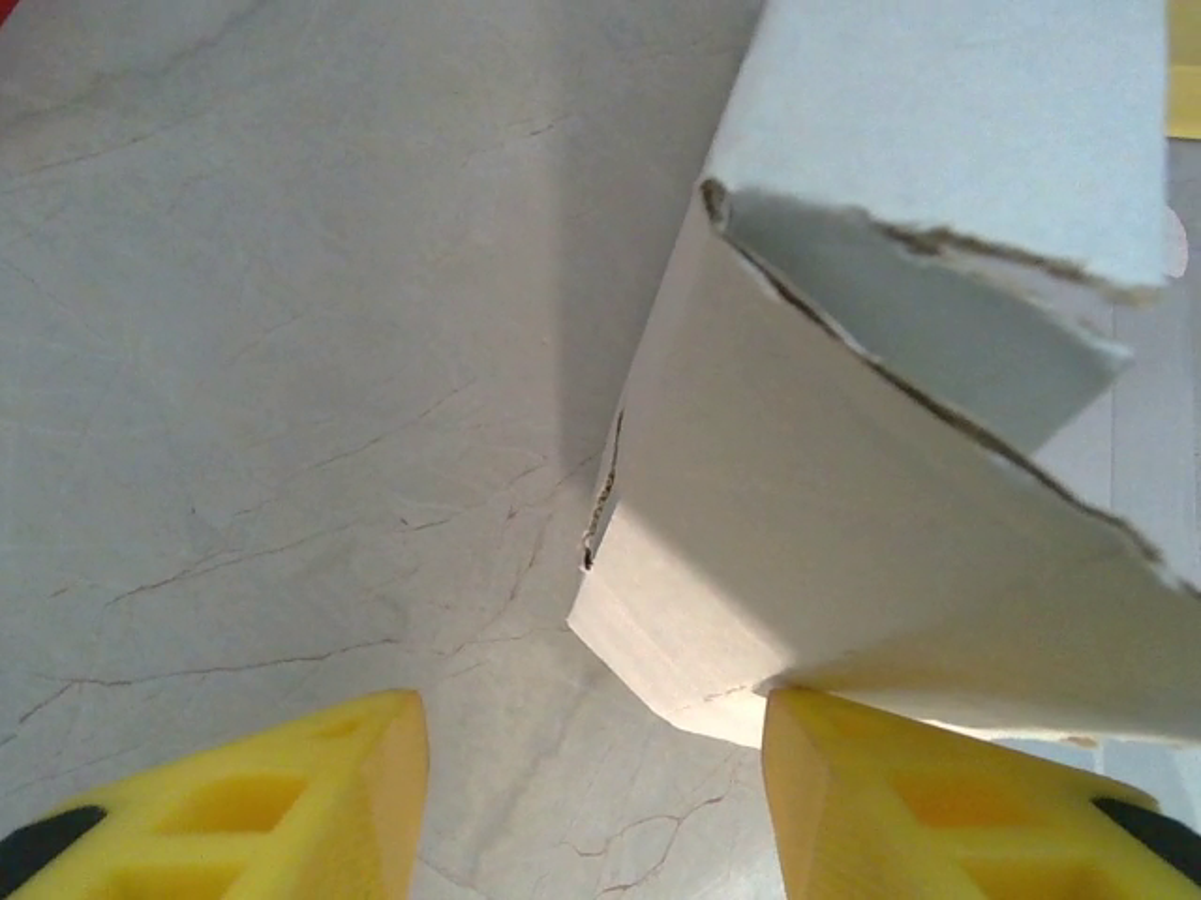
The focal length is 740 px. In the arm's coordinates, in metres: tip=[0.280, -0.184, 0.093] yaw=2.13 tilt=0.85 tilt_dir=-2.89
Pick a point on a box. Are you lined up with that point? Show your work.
Box: at (843, 488)
Spot straight below the gripper: (484, 725)
Offset right in the picture ≈ 0.004 m
Offset up in the picture ≈ 0.018 m
Picture right, in the arm's axes = (cos(yaw), sin(yaw)) = (cos(2.13), sin(2.13)) = (-0.531, 0.848)
Picture up, in the arm's axes = (-sin(yaw), cos(yaw)) = (-0.848, -0.531)
Move = offset right × picture right + offset up × picture up = 0.004 × (-0.531, 0.848) + 0.018 × (-0.848, -0.531) = (-0.017, -0.006) m
Target = tip + move = (0.280, -0.184) + (-0.017, -0.006) = (0.263, -0.190) m
Length of the move = √((-0.017)² + (-0.006)²) = 0.018 m
Lined up (within 0.02 m)? 0.018 < 0.02, so yes
